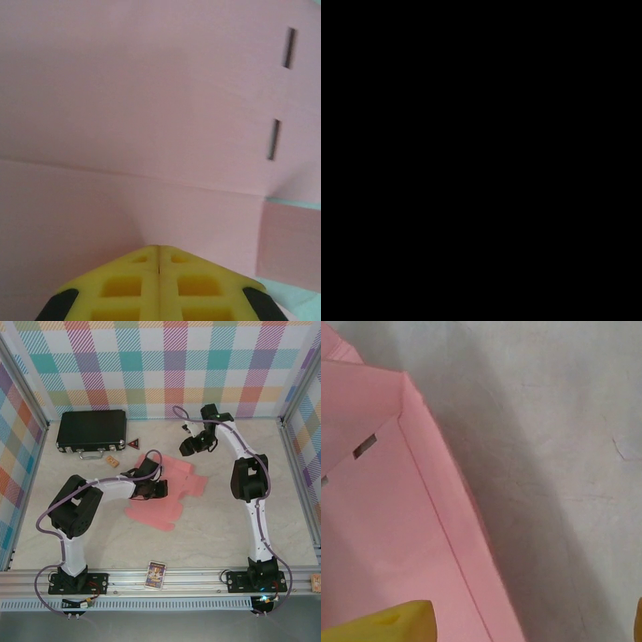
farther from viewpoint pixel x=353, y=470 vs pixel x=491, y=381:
pixel x=353, y=470
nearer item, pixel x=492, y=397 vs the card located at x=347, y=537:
pixel x=492, y=397
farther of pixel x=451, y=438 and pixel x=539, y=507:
pixel x=451, y=438
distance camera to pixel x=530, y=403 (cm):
15.9
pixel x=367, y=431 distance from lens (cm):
20.4
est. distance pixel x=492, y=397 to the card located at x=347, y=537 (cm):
11.5
